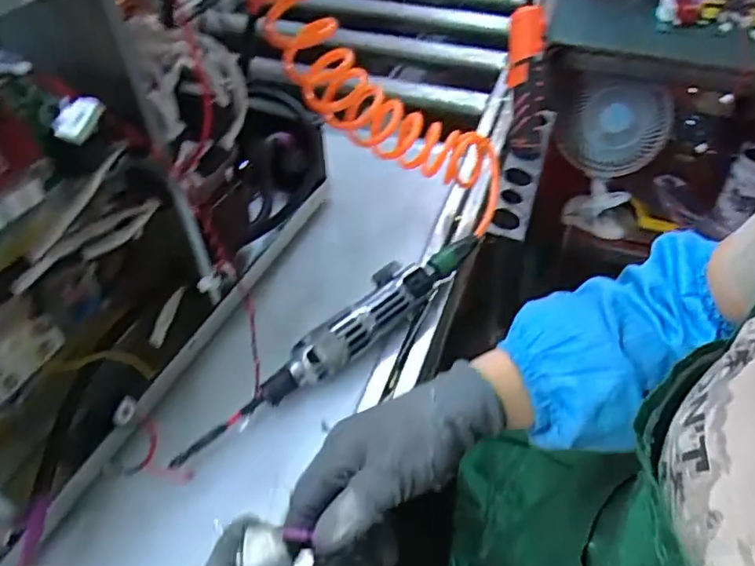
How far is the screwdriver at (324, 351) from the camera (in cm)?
49.8
